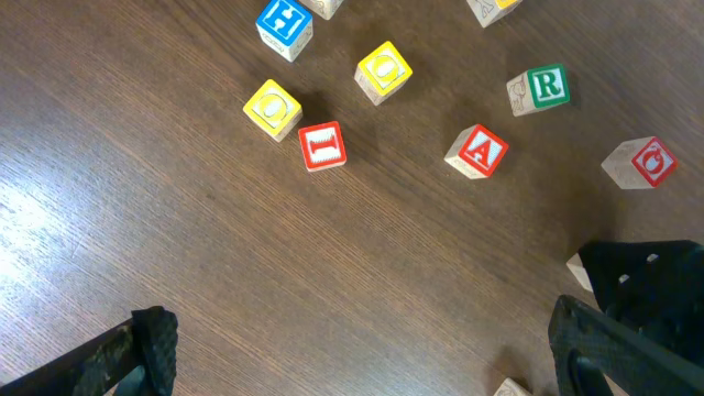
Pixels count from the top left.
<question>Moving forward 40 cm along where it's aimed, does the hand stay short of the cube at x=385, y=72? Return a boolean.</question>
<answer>False</answer>
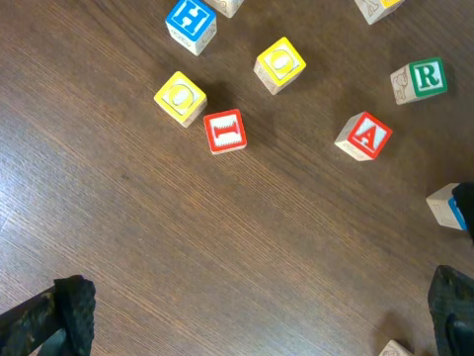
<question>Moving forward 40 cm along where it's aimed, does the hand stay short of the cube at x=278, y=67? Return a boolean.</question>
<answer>False</answer>
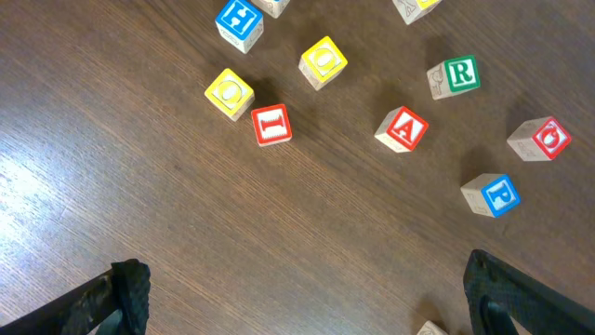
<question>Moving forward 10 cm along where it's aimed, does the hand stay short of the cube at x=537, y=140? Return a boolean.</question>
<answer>True</answer>
